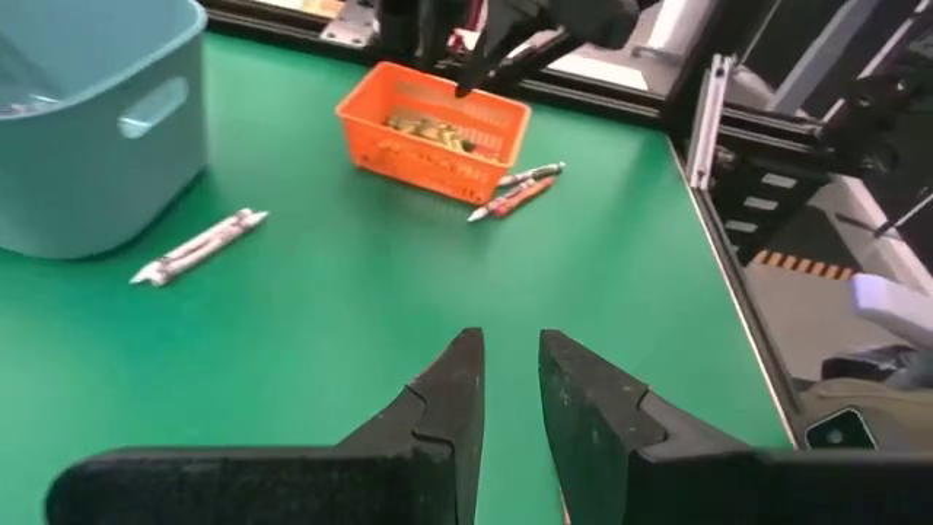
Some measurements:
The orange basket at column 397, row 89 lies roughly 42 centimetres from the fingertips.
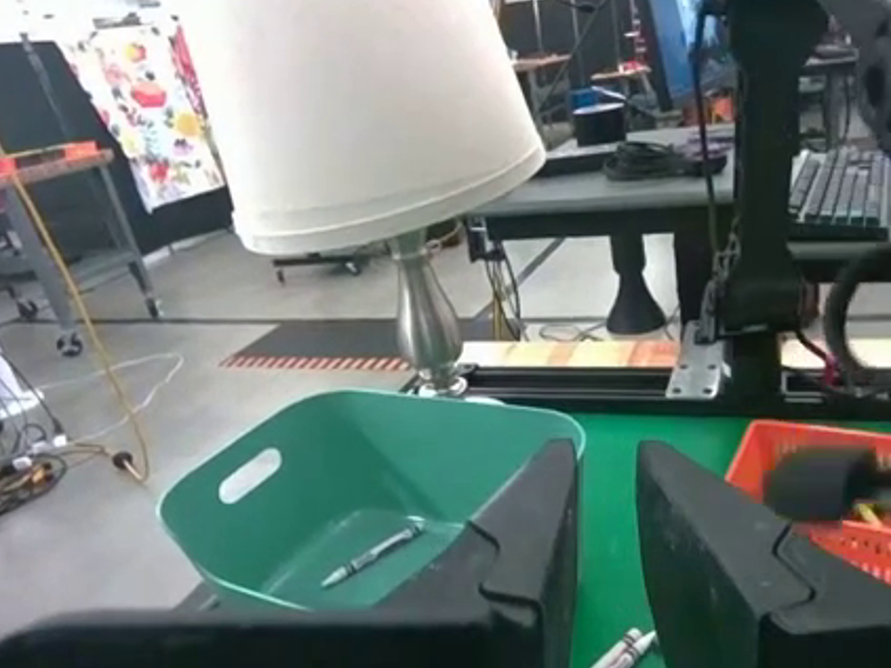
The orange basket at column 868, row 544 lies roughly 41 centimetres from the fingertips.
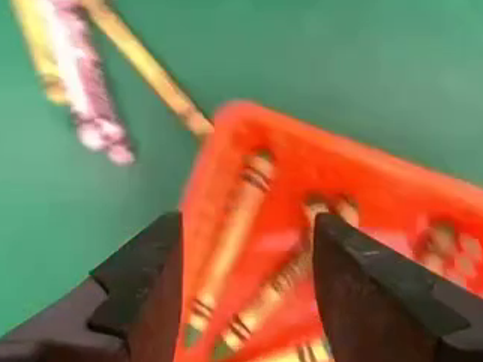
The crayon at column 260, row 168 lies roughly 9 centimetres from the fingertips.
